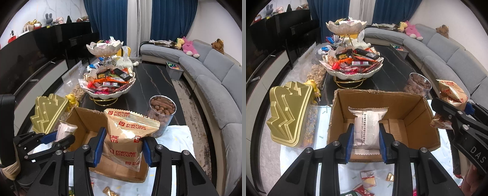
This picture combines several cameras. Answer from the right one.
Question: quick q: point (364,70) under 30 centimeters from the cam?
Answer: nope

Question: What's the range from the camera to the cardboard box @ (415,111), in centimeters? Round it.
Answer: 26 centimeters or so.

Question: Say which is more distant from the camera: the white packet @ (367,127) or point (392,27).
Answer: The more distant is point (392,27).

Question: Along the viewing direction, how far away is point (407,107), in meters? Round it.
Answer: Around 0.26 meters.

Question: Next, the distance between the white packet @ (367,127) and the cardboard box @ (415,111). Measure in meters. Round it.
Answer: approx 0.22 meters

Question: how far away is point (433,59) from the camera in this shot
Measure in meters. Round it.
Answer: Around 0.85 meters.

